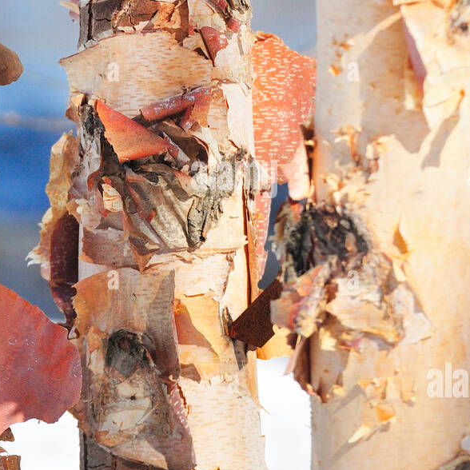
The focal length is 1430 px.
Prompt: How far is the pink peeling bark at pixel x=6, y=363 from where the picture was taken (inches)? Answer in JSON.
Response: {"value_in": 26.9}

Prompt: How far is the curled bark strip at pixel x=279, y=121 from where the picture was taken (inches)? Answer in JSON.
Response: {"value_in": 29.7}

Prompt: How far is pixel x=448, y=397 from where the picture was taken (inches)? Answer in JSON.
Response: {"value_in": 21.1}

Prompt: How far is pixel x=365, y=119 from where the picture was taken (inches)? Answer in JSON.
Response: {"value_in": 20.5}

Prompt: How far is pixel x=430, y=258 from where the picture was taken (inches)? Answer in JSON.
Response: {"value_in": 20.7}

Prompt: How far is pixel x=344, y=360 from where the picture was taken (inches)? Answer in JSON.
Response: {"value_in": 21.1}

